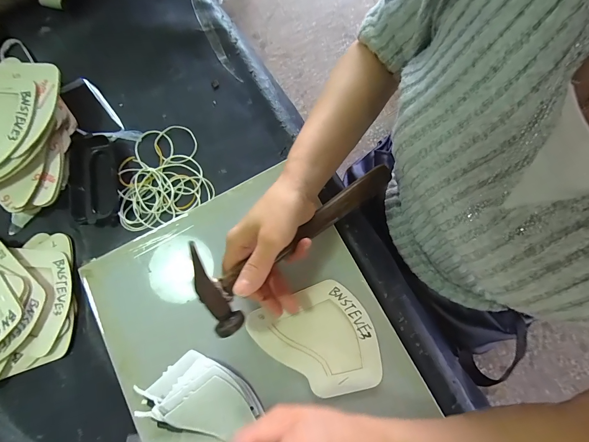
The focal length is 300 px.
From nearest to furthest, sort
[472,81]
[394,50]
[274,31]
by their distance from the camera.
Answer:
[472,81]
[394,50]
[274,31]

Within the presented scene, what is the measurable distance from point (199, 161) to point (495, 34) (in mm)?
321

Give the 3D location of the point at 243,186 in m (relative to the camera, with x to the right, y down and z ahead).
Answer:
(-0.062, -0.042, 0.355)

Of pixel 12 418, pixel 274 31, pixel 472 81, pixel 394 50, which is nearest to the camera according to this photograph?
pixel 472 81

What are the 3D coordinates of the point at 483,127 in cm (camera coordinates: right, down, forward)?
(12.7, -6.2, 19.8)

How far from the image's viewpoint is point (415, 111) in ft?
0.769

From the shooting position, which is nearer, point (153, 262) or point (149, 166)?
point (153, 262)

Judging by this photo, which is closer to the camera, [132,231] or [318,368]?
[318,368]

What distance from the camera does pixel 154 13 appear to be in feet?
1.374

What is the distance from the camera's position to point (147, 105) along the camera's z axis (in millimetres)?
411

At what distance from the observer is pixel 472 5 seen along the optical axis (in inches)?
7.45

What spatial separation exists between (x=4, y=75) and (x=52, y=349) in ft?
1.088

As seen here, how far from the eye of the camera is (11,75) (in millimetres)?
355

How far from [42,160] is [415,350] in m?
0.492

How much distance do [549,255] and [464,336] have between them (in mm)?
283

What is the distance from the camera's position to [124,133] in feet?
1.267

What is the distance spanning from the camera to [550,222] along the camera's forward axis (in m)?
0.183

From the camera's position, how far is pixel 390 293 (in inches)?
13.22

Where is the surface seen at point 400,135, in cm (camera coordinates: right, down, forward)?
(9.0, -7.3, 25.1)

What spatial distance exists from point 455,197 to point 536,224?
53 mm

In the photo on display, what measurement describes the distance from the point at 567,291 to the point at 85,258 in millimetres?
465

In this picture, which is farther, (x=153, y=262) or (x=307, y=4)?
(x=307, y=4)

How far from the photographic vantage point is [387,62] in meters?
0.306
